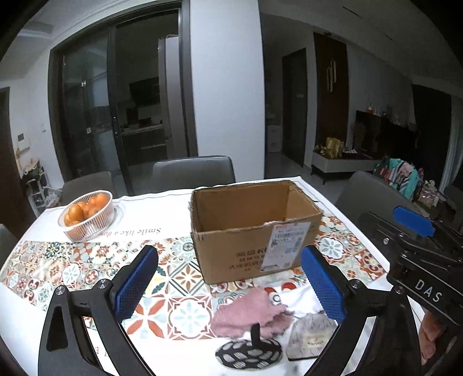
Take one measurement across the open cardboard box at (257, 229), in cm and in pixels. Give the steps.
Actual size ≈ 20.6 cm
Edge pixels: (251, 181), (264, 275)
Apparent size = sqrt((264 - 251)^2 + (275 - 181)^2) = 95 px
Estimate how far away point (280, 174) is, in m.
2.62
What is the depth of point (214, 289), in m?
0.33
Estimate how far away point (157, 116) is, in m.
3.07
